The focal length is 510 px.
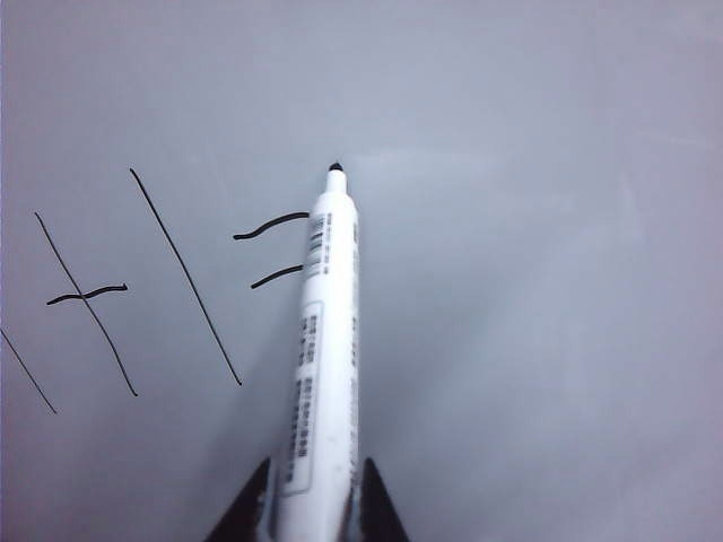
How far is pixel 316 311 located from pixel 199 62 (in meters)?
0.11

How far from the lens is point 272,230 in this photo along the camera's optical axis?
197 millimetres

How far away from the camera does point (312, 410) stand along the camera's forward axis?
102mm

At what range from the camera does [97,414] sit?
1.011ft

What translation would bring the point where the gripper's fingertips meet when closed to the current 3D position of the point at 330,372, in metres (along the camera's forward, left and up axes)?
(0.011, -0.001, 0.016)

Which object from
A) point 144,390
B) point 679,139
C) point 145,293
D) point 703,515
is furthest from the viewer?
point 144,390

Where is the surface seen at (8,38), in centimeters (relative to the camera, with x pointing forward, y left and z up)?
(20.0, 14.1, 9.0)

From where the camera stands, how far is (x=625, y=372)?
17.6cm

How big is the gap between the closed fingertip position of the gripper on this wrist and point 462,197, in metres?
0.10

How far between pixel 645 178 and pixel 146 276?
7.96 inches

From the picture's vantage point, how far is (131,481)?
0.33 meters

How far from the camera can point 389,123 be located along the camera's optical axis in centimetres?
16.2

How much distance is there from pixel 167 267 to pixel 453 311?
5.00 inches

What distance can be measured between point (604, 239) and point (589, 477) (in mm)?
103

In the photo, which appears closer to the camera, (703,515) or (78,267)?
(703,515)

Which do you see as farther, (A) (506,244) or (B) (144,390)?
(B) (144,390)

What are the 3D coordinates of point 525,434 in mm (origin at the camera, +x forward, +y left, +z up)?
(204, -62, -65)

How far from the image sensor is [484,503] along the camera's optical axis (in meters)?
0.23

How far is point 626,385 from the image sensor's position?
179 mm

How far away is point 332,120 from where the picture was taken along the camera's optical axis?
6.62 inches

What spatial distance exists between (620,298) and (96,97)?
20.2 cm

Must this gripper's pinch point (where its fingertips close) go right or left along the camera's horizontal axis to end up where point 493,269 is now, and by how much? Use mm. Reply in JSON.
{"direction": "right", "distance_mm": 51}

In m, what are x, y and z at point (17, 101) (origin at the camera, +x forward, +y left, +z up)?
(0.213, 0.145, 0.070)

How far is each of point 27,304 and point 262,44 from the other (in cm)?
20.9

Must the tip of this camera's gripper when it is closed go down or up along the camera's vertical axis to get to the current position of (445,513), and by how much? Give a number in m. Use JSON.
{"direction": "down", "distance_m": 0.077}

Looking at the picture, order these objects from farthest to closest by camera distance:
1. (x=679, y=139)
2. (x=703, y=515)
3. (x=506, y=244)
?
(x=703, y=515) > (x=506, y=244) > (x=679, y=139)

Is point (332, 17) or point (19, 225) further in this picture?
point (19, 225)
